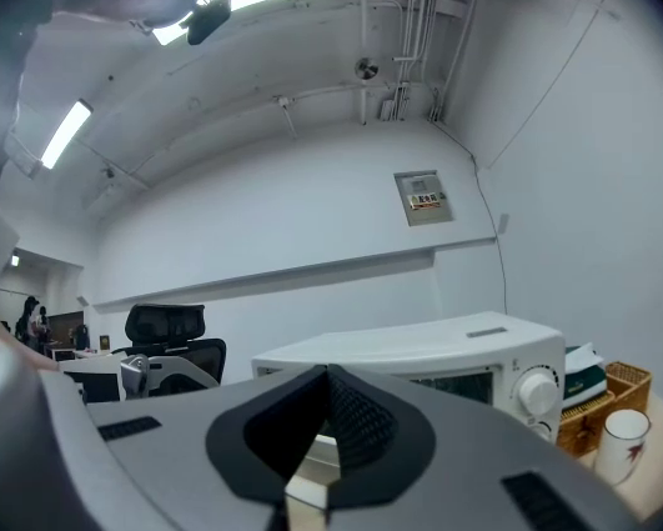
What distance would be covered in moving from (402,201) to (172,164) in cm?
282.1

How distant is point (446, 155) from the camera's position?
166.9 centimetres

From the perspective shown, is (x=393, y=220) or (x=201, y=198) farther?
(x=201, y=198)

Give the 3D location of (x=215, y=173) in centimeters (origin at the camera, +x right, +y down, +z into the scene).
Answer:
(-136.2, -110.6, 189.7)

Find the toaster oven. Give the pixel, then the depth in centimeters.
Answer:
(422, 352), 18.7 centimeters

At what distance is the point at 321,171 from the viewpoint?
1.743 m

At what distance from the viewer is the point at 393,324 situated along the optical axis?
148.7 centimetres

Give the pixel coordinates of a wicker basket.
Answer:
[607, 397]

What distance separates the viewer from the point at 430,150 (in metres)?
1.702

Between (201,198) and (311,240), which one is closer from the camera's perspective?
(311,240)

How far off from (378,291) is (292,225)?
0.943m

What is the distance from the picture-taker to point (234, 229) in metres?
1.693

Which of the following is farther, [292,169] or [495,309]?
[292,169]

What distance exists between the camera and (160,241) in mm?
1797

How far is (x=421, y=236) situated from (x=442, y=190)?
22.15 inches

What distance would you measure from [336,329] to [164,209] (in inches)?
101.19

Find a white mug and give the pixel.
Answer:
(624, 440)

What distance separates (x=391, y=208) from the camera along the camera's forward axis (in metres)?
1.594

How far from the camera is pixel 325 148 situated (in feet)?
5.955

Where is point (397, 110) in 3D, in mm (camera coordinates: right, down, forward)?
(750, -1737, 1734)
